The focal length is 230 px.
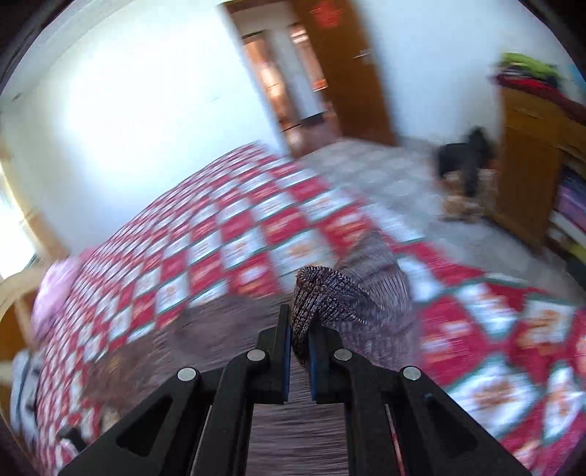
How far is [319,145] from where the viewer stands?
264.3 centimetres

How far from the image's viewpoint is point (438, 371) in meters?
0.172

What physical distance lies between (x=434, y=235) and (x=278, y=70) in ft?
12.178

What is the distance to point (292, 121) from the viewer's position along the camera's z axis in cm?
351.4

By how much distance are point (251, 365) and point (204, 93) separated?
2.319m

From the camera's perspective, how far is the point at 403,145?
1772 millimetres

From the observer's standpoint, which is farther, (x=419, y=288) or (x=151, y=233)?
(x=151, y=233)

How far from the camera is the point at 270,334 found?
0.094 metres

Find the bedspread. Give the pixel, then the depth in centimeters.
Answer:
(256, 234), 46.6 centimeters

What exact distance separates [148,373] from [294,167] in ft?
2.189

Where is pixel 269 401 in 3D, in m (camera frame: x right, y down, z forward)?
(-0.009, 0.050, 0.063)

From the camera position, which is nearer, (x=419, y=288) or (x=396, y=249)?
(x=419, y=288)

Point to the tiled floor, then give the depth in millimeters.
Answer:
[385, 172], 1616 millimeters

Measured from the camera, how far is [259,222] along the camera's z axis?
19.56 inches

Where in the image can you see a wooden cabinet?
[531, 165]

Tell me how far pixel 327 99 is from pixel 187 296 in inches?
106.55

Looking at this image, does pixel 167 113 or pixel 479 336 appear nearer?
pixel 479 336

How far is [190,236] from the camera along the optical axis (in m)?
0.589

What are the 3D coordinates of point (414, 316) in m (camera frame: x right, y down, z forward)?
(0.135, 0.074, 0.224)

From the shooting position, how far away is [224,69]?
5.029 ft
